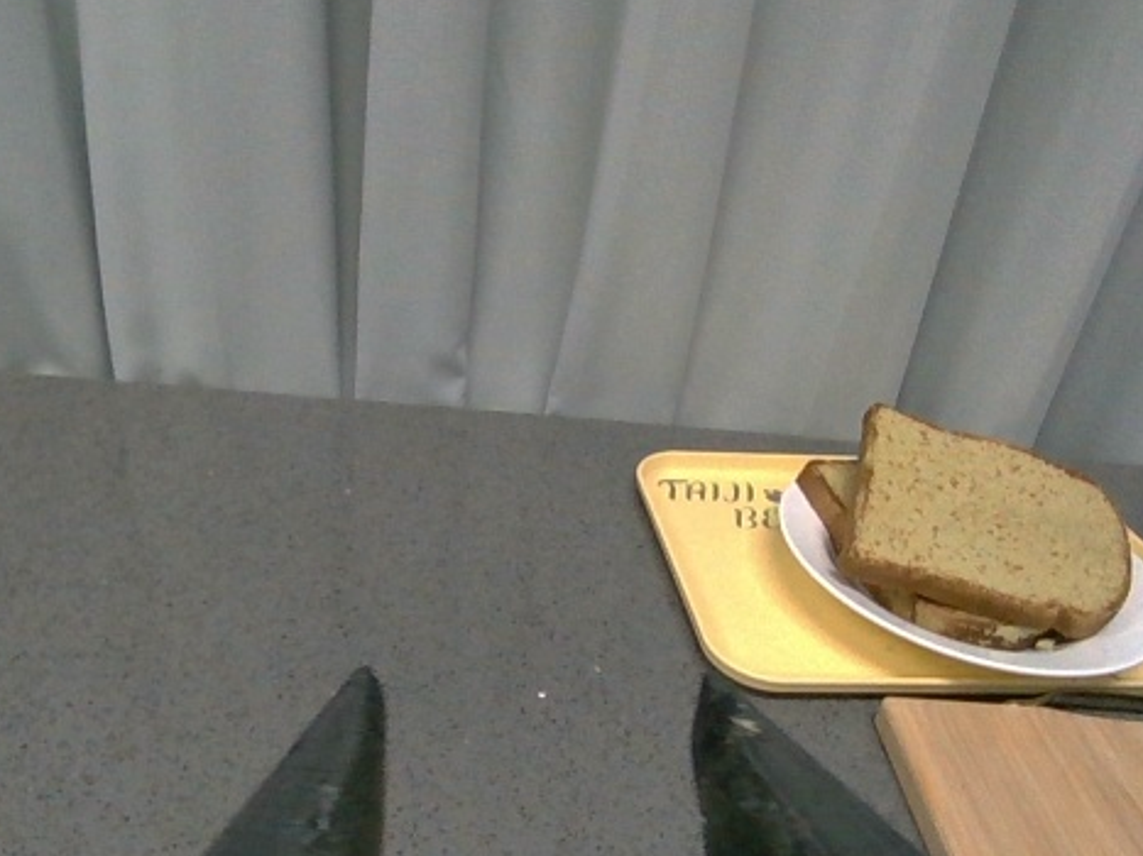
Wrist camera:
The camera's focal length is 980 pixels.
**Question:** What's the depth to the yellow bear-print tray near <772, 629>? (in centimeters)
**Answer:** approximately 53.4 centimeters

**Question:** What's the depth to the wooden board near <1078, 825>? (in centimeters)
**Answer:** approximately 41.2 centimeters

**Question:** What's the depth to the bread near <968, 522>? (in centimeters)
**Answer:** approximately 52.2 centimeters

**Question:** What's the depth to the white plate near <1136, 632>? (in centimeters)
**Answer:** approximately 51.1 centimeters

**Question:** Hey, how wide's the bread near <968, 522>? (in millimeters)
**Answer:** approximately 147 millimeters

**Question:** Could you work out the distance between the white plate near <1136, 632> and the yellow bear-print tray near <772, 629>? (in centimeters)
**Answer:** approximately 18.8 centimeters

